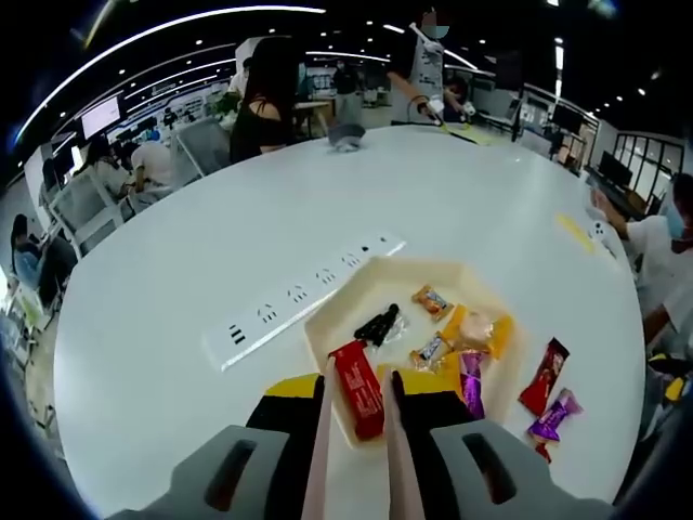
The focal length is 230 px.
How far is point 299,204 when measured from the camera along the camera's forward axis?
0.41m

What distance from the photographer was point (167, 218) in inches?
16.08

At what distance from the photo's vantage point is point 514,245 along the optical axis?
328 millimetres

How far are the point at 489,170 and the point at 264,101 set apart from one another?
0.78m

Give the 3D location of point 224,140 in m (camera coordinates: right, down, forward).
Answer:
(-0.689, -0.677, 0.954)

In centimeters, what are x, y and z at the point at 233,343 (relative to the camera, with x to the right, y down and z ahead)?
(-12.7, 8.2, 21.1)

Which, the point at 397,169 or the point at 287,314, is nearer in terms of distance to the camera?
the point at 287,314

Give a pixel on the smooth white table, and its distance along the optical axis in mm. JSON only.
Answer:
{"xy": [456, 207], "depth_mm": 405}

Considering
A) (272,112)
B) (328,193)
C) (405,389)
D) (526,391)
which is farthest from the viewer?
(272,112)

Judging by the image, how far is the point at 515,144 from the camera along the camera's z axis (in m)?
1.12

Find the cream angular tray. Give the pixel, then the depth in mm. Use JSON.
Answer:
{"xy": [337, 326], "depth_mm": 218}

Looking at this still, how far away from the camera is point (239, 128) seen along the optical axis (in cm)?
62.7

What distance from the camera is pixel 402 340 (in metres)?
0.21

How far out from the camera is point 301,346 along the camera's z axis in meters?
0.21

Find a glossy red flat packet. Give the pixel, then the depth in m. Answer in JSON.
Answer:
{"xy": [357, 404], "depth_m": 0.153}

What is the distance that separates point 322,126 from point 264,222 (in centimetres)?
345.0

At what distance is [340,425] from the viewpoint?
0.13 m

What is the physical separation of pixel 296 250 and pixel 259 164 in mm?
447

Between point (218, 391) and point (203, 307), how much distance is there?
115 mm

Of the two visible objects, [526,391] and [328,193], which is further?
[328,193]
